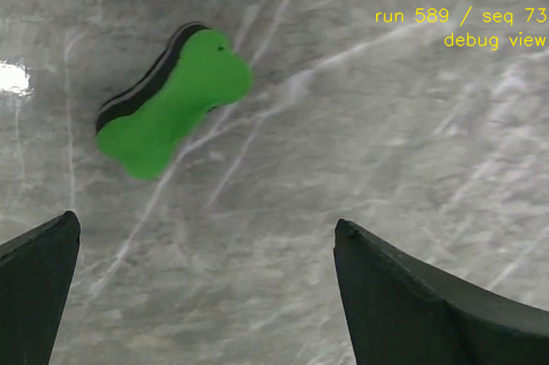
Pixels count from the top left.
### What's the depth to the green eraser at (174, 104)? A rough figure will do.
20cm

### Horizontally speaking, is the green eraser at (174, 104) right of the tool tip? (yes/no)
no

